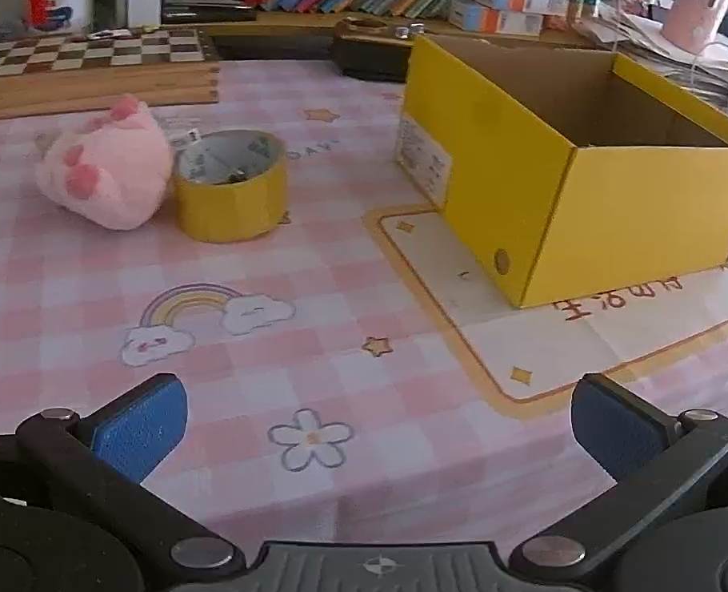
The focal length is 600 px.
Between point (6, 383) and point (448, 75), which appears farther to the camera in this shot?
point (448, 75)

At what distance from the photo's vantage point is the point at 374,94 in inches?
25.70

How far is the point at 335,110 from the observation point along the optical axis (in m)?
0.603

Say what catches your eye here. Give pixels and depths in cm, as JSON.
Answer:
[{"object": "pink checked tablecloth", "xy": [319, 345], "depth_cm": 33.5}, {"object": "pink plush toy", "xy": [107, 165], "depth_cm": 34.5}, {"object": "open yellow cardboard box", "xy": [575, 161], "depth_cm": 31.3}, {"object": "wooden chessboard case", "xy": [87, 77], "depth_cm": 51.1}]

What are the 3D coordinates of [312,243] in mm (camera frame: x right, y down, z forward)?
(-36, -36, 411)

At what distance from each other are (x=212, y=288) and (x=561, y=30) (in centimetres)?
80.4

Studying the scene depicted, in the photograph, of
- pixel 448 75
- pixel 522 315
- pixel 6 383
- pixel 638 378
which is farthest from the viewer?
pixel 448 75

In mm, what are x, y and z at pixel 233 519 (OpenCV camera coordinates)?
(-57, 99, 248)

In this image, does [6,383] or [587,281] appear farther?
[587,281]

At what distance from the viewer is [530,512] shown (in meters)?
0.344

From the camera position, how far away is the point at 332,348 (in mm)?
335

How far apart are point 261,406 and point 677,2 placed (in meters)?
0.888

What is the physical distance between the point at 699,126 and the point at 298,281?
14.73 inches

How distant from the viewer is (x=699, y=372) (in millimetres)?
353

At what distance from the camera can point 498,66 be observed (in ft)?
1.631

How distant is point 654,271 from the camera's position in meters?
0.417

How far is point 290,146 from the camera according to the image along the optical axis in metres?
0.521

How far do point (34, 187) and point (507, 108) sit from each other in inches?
14.23
